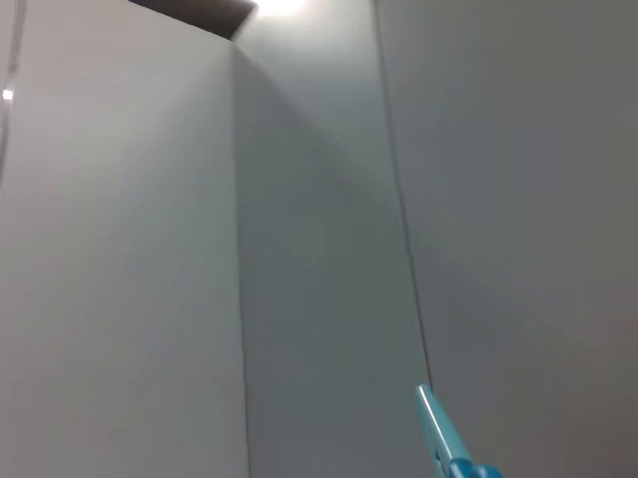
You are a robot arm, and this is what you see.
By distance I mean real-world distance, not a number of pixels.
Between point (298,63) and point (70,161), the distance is 14.7 inches.
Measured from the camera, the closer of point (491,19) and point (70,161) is point (491,19).
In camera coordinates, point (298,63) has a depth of 37.0 inches.
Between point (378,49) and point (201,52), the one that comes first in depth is point (378,49).
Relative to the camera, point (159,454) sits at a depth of 32.6 inches.
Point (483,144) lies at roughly 24.0 inches from the camera.
